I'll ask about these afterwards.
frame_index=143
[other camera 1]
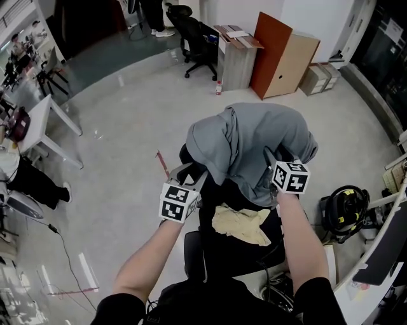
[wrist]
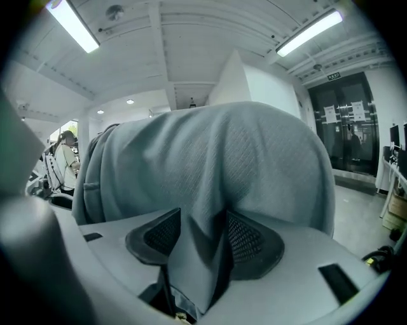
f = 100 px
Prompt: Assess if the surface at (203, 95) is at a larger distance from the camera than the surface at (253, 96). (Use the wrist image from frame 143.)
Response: yes

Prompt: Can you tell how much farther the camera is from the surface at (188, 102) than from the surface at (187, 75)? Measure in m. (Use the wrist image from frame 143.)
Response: 1.50 metres

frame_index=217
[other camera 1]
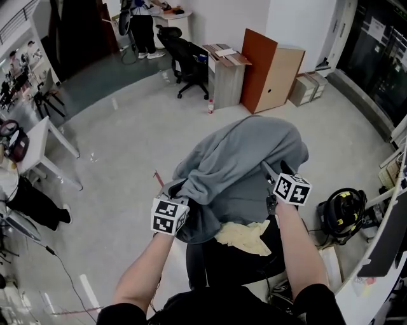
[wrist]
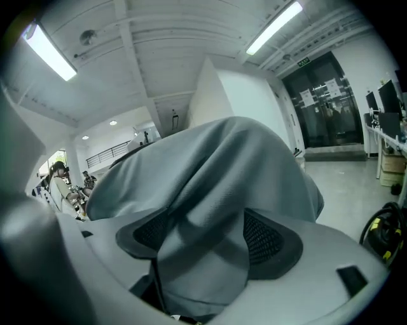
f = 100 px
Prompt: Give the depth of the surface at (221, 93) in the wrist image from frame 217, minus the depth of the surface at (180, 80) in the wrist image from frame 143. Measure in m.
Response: -0.45 metres

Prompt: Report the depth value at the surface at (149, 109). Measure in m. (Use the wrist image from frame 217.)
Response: 2.28 metres

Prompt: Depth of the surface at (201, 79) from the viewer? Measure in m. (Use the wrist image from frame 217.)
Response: 1.78 metres

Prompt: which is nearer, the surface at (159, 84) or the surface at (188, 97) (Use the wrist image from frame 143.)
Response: the surface at (159, 84)

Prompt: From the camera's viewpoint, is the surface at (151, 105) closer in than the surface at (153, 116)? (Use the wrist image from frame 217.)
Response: yes

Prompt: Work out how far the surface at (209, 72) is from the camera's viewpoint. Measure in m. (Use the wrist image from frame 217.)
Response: 1.48 metres

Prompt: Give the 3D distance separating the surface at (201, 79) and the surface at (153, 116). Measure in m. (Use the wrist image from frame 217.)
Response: 1.88 metres

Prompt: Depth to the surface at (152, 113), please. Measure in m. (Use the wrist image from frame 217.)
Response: 2.54 metres

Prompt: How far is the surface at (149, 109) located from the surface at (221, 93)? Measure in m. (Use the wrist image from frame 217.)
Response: 1.99 metres

